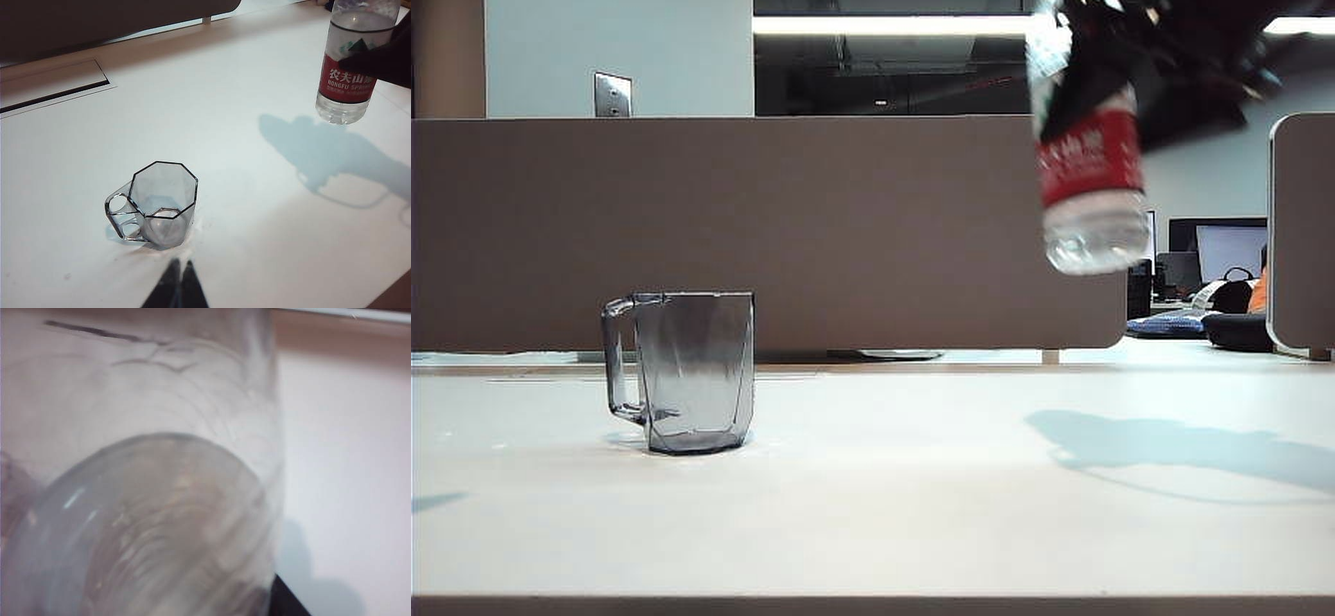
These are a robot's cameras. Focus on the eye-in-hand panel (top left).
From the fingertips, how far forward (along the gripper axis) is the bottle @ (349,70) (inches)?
10.5
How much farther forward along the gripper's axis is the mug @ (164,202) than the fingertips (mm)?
270
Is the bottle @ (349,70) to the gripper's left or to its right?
right
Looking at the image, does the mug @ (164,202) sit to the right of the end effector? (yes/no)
No.
